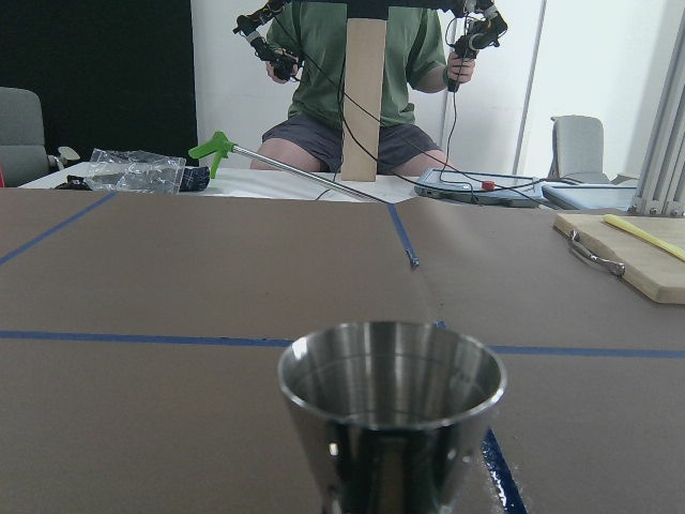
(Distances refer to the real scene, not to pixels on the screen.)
spatial distance the spot at [628, 272] to the spot at [475, 386]	37.5 cm
the spot at [475, 386] depth from viewpoint	20.4 cm
depth to the spot at [609, 439]	28.3 cm
3D distance between the spot at [116, 382] and the spot at [608, 218]	58.5 cm
larger camera distance the spot at [628, 272] or the spot at [666, 363]	the spot at [628, 272]
the spot at [333, 38] / the spot at [609, 439] distance	146.2 cm
nearer the camera, the spot at [608, 218] or the spot at [116, 382]	the spot at [116, 382]
